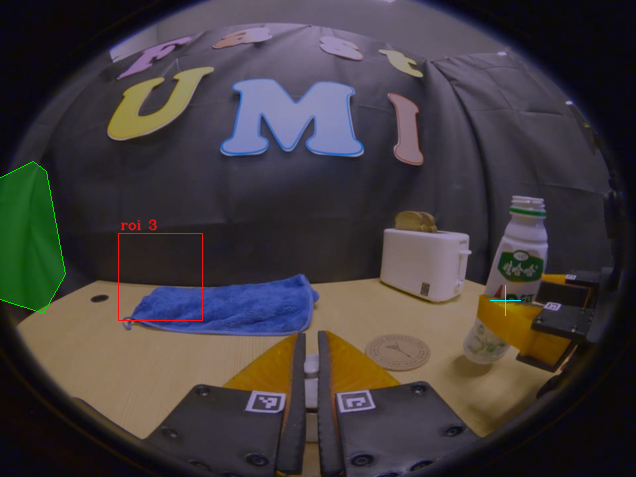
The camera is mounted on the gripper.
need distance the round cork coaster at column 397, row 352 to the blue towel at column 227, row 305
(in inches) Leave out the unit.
12.0

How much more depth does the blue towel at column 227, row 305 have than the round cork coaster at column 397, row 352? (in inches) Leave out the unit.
4.2

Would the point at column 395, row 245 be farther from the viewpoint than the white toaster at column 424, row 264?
yes

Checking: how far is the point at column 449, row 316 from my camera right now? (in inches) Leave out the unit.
13.7

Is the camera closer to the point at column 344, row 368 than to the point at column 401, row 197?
yes

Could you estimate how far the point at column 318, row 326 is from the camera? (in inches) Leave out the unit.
13.8

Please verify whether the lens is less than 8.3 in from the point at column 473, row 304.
no

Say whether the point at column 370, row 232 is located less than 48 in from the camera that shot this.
yes

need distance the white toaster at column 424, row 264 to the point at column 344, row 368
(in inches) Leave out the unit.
17.1

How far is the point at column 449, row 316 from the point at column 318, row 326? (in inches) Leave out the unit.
10.6

